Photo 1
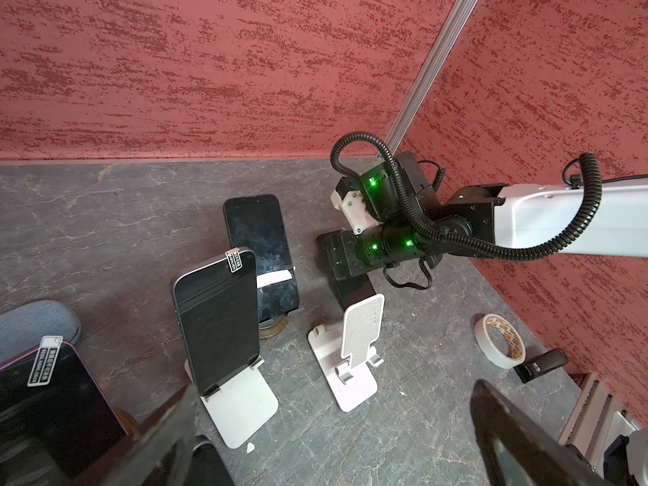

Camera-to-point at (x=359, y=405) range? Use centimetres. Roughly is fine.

37 centimeters

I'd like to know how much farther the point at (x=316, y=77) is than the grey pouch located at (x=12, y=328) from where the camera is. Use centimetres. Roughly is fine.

31 centimeters

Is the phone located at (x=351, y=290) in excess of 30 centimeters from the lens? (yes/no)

yes

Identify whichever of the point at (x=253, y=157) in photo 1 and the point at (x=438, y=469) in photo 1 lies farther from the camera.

the point at (x=253, y=157) in photo 1

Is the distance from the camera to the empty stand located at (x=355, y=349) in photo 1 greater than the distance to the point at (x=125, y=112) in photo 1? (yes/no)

no

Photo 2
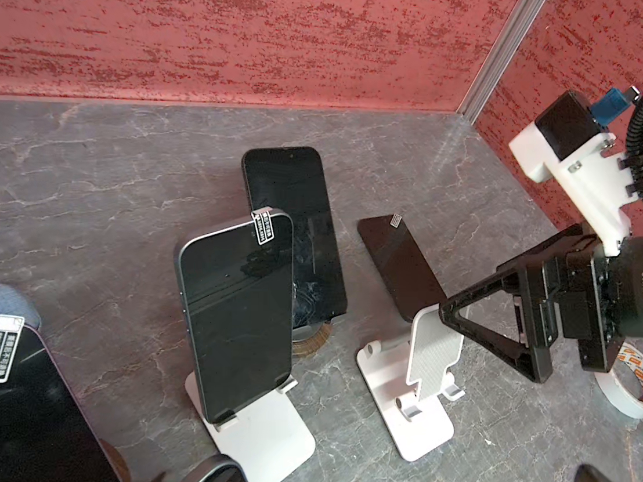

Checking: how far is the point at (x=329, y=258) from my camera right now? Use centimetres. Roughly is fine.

36 centimeters

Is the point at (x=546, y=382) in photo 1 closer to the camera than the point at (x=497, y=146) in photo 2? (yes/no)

yes

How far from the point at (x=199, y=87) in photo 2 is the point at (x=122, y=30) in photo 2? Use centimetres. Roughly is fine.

11 centimeters

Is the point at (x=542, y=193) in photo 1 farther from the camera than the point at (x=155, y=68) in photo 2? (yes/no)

no

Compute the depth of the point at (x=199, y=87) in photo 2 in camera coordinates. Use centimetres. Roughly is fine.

60 centimeters

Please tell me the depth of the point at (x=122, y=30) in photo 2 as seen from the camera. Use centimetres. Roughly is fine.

51 centimeters

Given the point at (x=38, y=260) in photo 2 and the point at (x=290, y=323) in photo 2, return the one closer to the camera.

the point at (x=290, y=323) in photo 2

